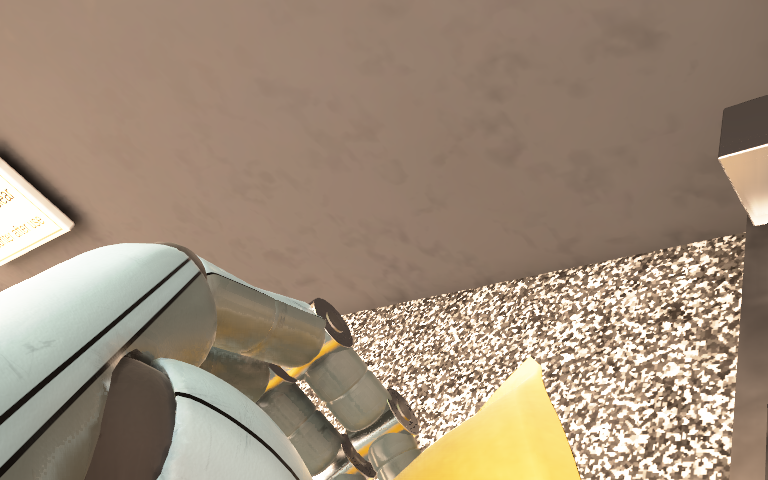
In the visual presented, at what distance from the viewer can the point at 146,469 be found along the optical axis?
9.9 centimetres

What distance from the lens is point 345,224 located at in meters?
0.92

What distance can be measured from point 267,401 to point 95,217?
1025 mm

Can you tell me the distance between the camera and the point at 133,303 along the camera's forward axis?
11.6 cm

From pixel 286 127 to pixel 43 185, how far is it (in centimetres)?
51.9

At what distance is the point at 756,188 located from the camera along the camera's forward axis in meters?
0.50

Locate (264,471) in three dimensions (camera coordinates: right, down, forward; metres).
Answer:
(-0.018, 0.035, 0.109)

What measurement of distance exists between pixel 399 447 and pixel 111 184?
37.54 inches

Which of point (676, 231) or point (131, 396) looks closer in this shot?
point (131, 396)

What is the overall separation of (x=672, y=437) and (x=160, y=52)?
25.96 inches

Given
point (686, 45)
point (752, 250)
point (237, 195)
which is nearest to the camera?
point (752, 250)

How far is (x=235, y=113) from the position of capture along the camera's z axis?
2.761 ft

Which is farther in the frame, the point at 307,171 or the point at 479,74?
the point at 307,171

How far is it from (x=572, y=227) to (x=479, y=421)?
2.048ft

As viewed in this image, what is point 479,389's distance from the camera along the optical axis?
772 millimetres

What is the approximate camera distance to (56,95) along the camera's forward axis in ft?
3.10

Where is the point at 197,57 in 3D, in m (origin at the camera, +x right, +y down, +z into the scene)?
(-0.208, -0.204, 0.798)

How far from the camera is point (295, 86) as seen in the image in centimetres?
77.5

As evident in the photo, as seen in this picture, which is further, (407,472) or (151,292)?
(407,472)

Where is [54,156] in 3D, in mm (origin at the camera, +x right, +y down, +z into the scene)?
(-485, -123, 1052)

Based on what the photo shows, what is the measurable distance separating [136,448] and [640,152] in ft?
2.13

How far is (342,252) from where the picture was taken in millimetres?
962

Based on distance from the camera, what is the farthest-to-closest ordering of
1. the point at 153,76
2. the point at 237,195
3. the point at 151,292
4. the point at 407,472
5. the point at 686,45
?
the point at 237,195 > the point at 153,76 > the point at 686,45 > the point at 407,472 > the point at 151,292
